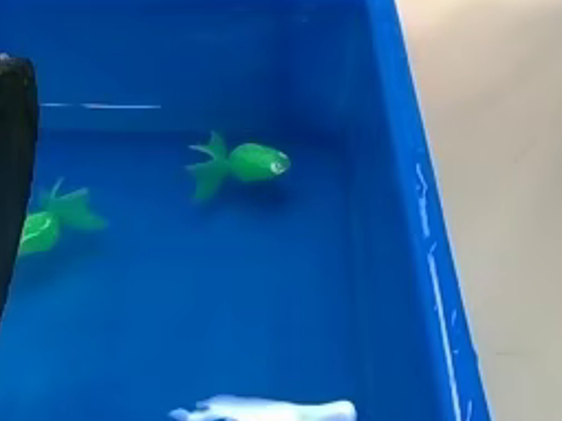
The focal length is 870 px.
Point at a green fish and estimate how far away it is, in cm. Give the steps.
Location: (254, 162)
Endpoints: (191, 172), (268, 147)
Size in pixels = √((268 - 191)² + (172 - 147)²) = 81 px
Real size ≈ 3.2 cm
Distance from the camera = focal length × real size / size in pixels = 870 × 3.2 / 81 = 34.4 cm
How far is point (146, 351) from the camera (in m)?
0.268
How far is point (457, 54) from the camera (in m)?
0.439
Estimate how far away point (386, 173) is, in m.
0.258
